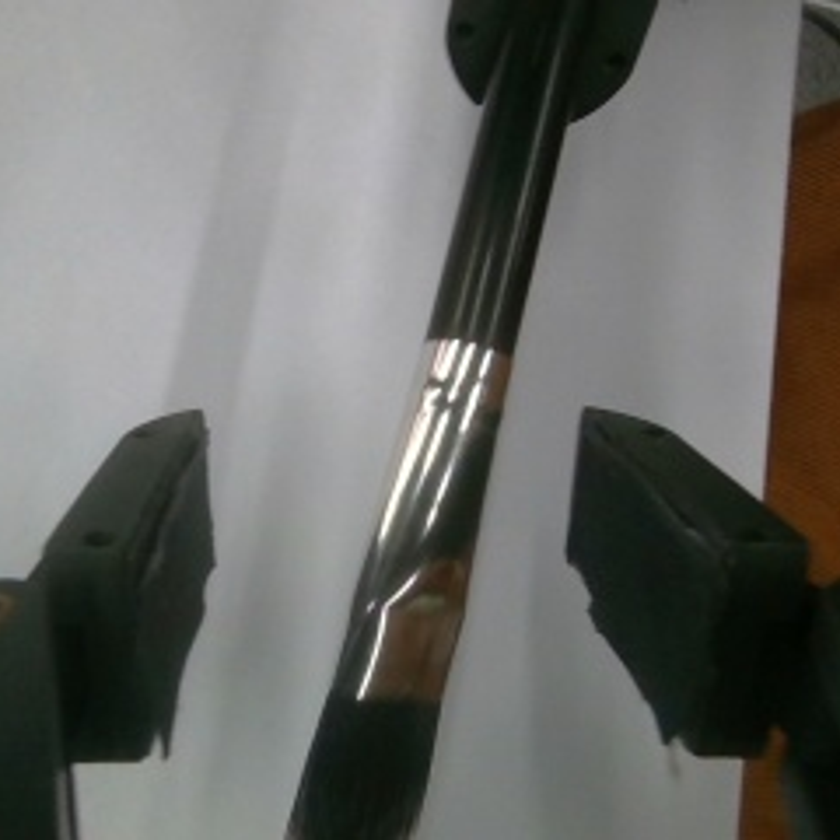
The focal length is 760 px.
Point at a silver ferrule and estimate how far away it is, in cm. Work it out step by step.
Location: (418, 561)
Edges: (386, 698), (474, 345)
Size in pixels = √((474 - 386)² + (698 - 345)²) = 364 px
Real size ≈ 4.6 cm
Distance = focal length · real size / size in pixels = 760 · 4.6 / 364 = 9.6 cm
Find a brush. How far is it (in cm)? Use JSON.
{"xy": [558, 36], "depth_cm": 11.7}
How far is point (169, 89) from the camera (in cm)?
18.0
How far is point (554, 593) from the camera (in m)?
0.157
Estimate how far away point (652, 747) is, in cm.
15.1
